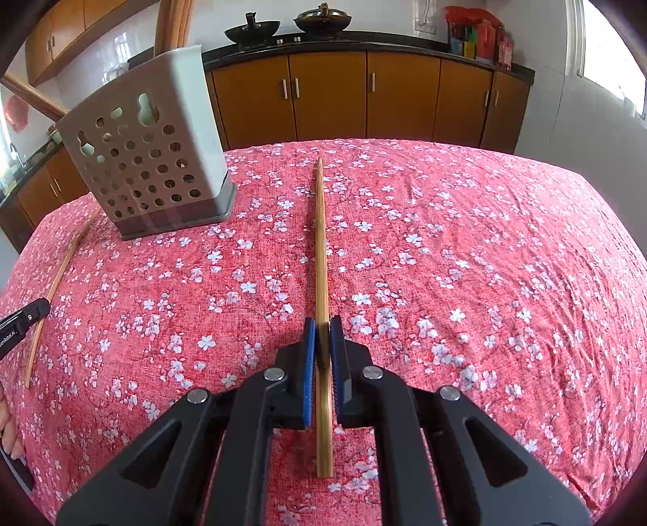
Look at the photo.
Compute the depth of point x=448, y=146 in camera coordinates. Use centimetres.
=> 29.2 cm
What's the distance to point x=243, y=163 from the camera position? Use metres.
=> 0.265 m
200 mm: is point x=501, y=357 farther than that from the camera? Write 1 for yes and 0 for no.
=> 0
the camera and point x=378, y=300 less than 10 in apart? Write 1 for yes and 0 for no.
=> 1
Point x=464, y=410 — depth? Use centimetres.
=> 5.5 cm
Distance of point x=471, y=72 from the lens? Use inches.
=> 35.8 in
